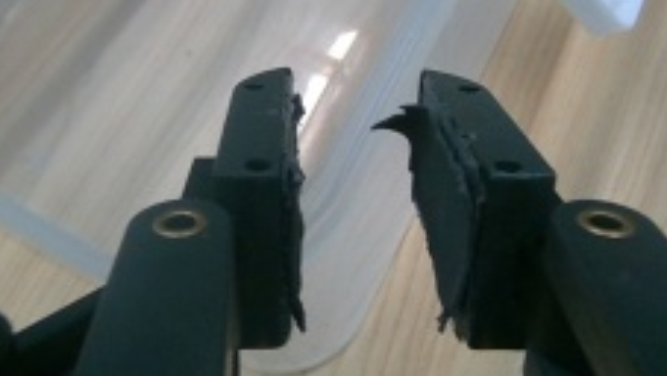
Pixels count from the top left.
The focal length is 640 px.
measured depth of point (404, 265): 21 cm
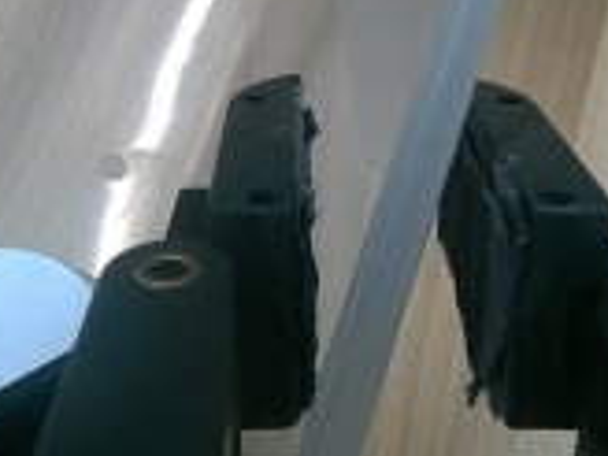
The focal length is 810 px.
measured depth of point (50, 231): 18 cm
